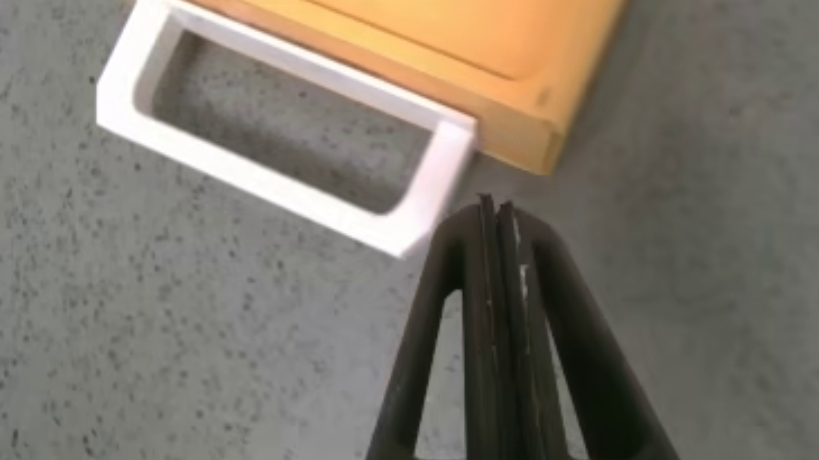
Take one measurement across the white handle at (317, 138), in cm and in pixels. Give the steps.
Actual size ≈ 14.6 cm
Endpoints: (113, 54), (449, 193)
Size in the image = √((449 − 113)² + (193 − 54)²) = 364 px
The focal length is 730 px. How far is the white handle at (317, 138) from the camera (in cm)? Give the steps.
Distance from the camera = focal length × actual size ÷ size in the image = 730 × 14.6 ÷ 364 = 29.3 cm
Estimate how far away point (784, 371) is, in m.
0.29
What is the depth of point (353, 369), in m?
0.31
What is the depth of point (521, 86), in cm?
23.6
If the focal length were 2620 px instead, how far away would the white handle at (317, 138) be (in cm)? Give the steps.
Distance from the camera = focal length × actual size ÷ size in the image = 2620 × 14.6 ÷ 364 = 105.1 cm
